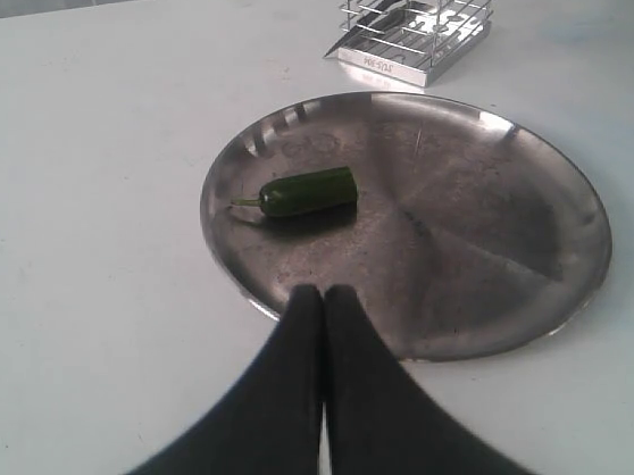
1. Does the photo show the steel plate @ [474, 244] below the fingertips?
nope
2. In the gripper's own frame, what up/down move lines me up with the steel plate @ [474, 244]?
3.5 in down
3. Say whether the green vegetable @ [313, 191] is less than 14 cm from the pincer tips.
nope
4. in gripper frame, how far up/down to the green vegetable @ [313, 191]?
2.5 in down
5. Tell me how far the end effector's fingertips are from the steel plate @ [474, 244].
approx 9.7 in
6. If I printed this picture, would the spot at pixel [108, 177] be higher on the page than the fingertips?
yep
